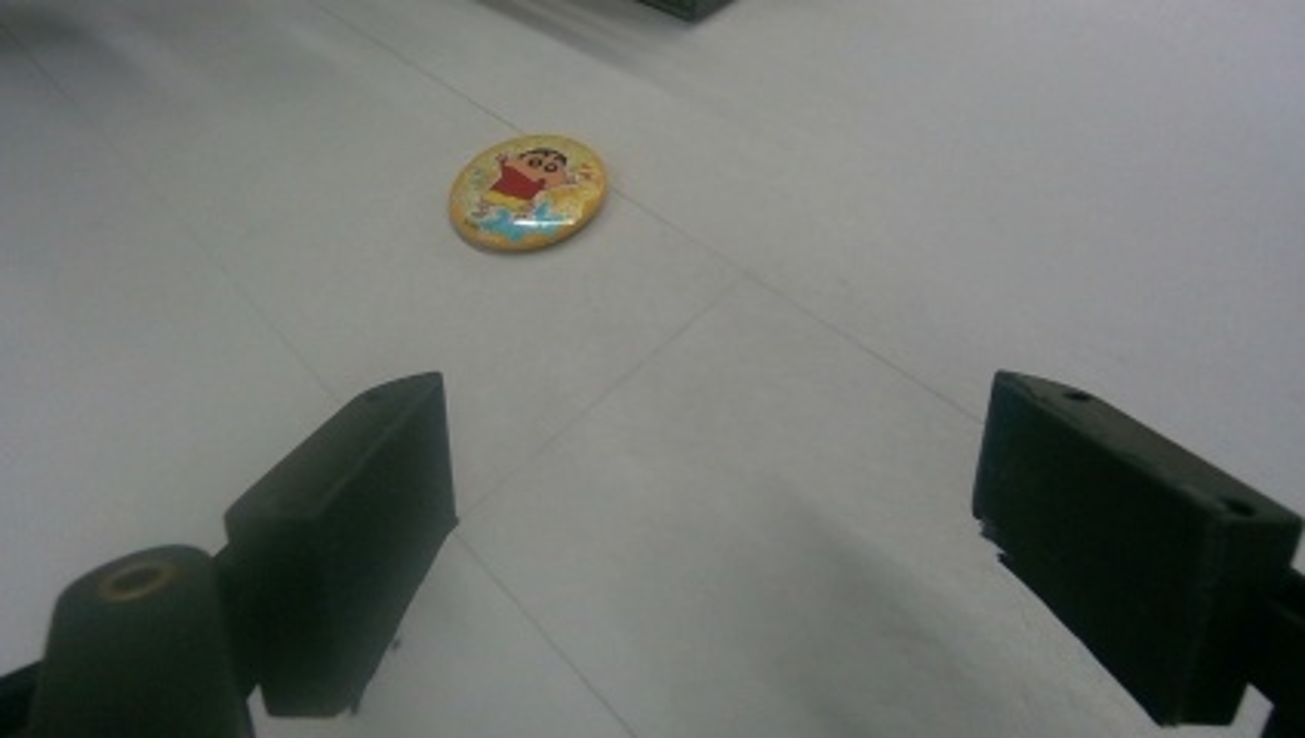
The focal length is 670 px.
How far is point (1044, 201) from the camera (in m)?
0.180
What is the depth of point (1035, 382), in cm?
8.8
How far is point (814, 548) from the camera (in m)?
0.129
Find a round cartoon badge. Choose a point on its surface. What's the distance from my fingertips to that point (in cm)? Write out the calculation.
Where the fingertips would meet: at (704, 407), depth ≈ 11.2 cm
Round cartoon badge: at (527, 192), depth ≈ 18.1 cm
Ahead = object depth − fingertip depth = 18.1 − 11.2 = 6.9 cm
Right of the fingertips ≈ -4.2 cm
Down from the fingertips ≈ -5.4 cm
Total distance = √(ahead² + right² + down²) = √(6.9² + (-4.2)² + (-5.4)²) = 9.7 cm
